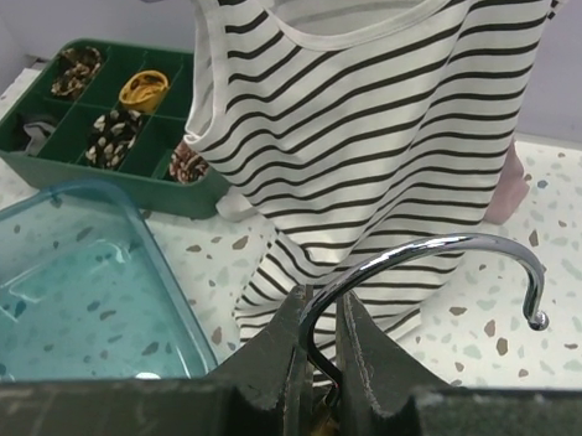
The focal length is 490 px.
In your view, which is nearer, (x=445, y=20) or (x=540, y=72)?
(x=445, y=20)

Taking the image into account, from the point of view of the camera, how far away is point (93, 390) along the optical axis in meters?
0.034

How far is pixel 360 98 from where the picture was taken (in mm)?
393

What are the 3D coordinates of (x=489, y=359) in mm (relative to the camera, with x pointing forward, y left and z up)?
(503, -214, -153)

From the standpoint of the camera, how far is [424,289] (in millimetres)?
498

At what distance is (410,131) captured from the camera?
1.233 ft

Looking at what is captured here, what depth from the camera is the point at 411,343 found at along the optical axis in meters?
0.522

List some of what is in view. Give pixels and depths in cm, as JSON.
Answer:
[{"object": "tray", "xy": [84, 178], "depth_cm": 59.4}, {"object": "bin", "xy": [72, 294], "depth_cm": 60.2}]

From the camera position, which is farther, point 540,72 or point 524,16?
point 540,72

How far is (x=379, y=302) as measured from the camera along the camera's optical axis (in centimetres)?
49.7

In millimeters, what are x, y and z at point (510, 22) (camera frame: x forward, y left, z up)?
(341, -157, 140)

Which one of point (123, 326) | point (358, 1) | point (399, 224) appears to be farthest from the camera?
point (123, 326)

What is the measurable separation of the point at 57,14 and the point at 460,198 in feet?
2.258

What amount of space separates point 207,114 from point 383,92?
136 millimetres

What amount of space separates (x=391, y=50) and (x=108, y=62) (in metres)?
0.525

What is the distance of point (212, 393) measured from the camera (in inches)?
1.33

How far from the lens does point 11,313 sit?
0.594 metres

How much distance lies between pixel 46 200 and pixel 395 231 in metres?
0.407
